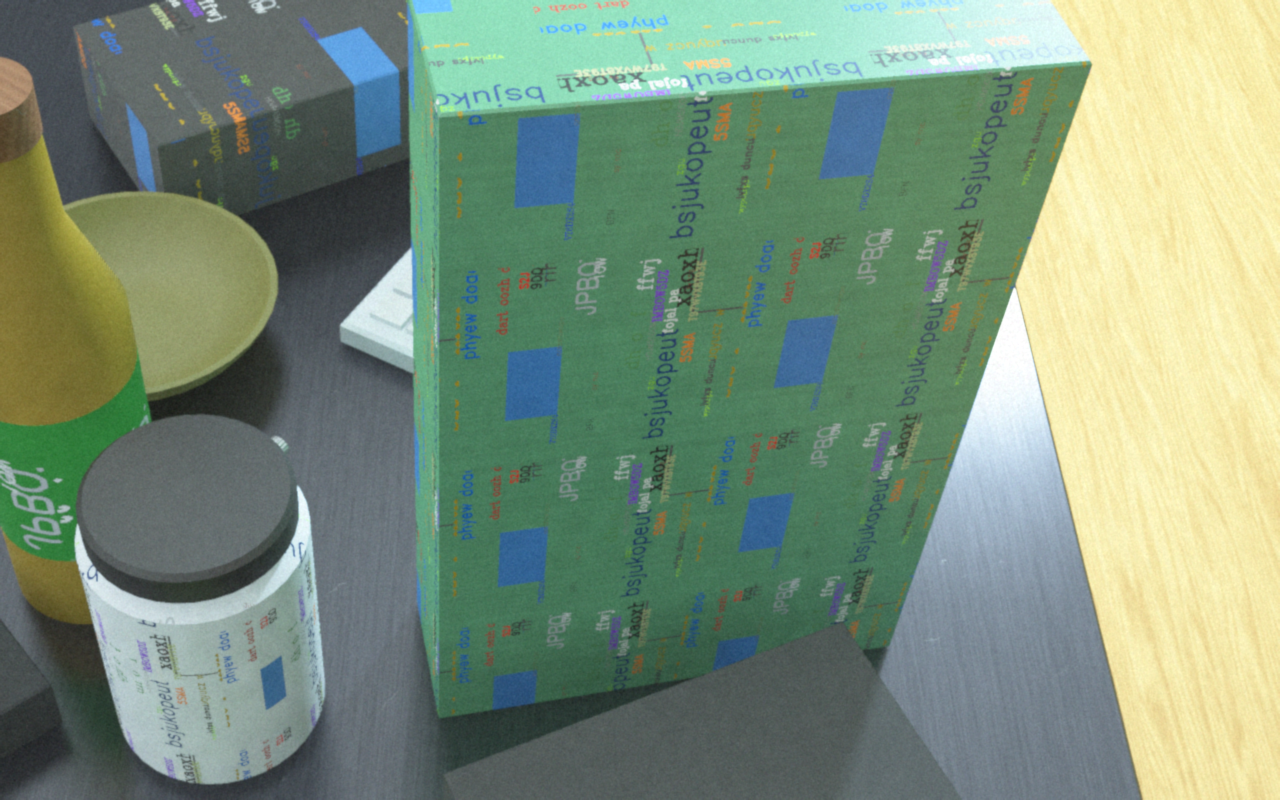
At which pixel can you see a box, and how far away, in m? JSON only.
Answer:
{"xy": [249, 94], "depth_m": 0.778}

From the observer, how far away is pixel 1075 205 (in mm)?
2171

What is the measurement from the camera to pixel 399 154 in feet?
2.745

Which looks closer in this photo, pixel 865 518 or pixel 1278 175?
pixel 865 518

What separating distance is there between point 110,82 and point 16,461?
266 millimetres

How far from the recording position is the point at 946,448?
1.900ft

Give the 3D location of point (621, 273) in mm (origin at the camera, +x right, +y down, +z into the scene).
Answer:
(-5, -36, 478)

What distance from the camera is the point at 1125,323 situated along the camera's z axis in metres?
2.030

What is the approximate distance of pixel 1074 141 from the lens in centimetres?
226.0

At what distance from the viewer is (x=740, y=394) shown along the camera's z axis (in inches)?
20.90

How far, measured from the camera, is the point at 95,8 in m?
0.902

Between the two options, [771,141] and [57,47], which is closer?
[771,141]

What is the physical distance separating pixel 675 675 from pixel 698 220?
0.236 m

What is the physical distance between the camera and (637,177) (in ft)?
1.484

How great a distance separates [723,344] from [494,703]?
19.4cm

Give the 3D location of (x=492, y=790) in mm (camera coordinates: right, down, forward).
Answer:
(-44, 116, 504)

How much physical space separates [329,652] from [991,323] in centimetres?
28.2
